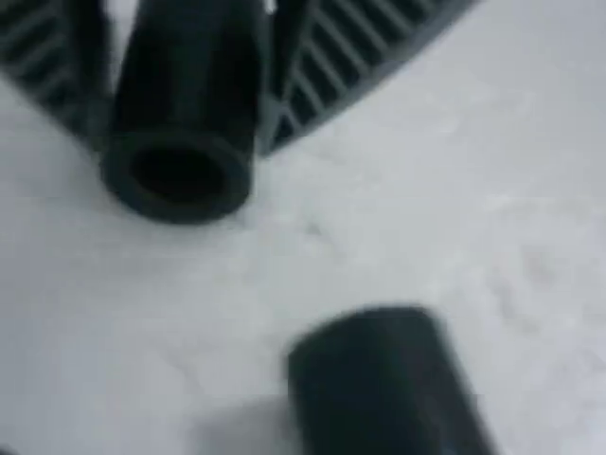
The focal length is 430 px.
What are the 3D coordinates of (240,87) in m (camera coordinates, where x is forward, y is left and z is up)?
(0.080, 0.011, 0.025)

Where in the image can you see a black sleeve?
[222,156]

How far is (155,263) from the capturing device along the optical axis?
0.431 feet

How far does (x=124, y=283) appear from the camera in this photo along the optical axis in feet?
0.45

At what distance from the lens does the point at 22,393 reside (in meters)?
0.17

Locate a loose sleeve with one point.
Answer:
(388, 380)

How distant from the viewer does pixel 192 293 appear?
137mm

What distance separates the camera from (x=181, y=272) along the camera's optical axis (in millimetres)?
133

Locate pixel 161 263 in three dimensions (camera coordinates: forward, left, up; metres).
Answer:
(0.131, 0.041, -0.013)

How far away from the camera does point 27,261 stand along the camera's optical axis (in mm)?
134

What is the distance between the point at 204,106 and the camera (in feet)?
0.24

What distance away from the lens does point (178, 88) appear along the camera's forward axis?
0.07m
